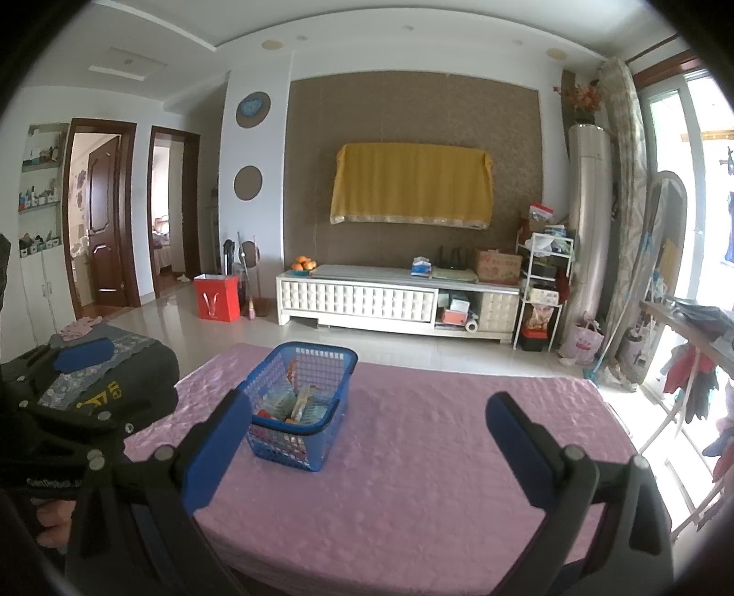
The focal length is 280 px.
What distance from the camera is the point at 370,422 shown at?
0.534 meters

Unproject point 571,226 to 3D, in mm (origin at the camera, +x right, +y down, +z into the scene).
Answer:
(1446, -530, 1573)

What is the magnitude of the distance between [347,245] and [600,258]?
6.218ft

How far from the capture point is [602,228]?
53.68 inches

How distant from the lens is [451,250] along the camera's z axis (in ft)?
6.558

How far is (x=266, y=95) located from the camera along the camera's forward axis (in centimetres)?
183.5

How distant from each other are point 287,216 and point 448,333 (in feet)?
5.062

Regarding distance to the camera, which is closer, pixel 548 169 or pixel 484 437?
pixel 484 437

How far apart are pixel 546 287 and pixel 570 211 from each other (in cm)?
62.5

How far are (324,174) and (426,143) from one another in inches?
31.74

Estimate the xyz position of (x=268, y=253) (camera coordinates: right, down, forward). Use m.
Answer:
(-0.820, -0.374, 2.242)

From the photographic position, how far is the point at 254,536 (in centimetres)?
26.5

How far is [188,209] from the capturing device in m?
3.026

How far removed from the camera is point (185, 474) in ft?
0.193

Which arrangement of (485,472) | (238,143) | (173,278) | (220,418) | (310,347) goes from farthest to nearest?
(173,278) → (238,143) → (310,347) → (485,472) → (220,418)

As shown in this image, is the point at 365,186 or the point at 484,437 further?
the point at 365,186

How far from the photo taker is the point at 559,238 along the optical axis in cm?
147.9

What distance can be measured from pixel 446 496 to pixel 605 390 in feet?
5.173

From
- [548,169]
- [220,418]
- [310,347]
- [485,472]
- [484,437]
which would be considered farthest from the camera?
[548,169]

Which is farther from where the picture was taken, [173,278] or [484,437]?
[173,278]

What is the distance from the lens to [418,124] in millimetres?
1781

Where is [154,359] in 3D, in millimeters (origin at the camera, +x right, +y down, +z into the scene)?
(-744, 203, 759)
